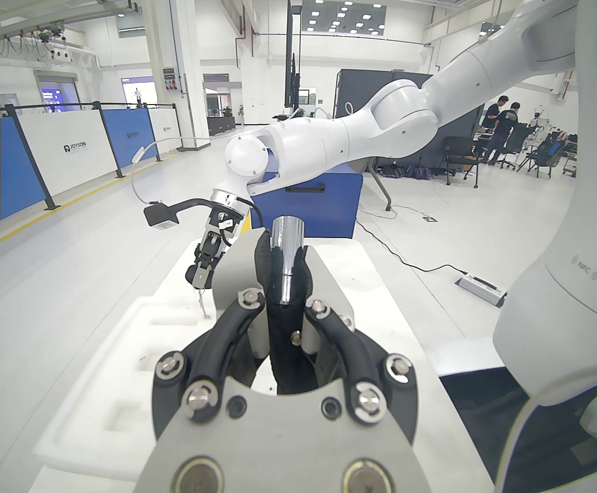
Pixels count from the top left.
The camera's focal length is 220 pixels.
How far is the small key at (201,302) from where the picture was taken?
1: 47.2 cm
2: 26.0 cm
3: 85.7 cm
1
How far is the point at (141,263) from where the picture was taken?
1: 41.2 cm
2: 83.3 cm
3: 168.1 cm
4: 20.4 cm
3
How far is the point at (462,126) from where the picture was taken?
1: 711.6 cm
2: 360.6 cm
2
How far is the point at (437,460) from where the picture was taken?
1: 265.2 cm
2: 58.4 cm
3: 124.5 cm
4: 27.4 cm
4
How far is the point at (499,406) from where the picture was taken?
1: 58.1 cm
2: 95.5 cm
1
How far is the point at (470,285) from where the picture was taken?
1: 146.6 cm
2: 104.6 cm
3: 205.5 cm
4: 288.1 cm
1
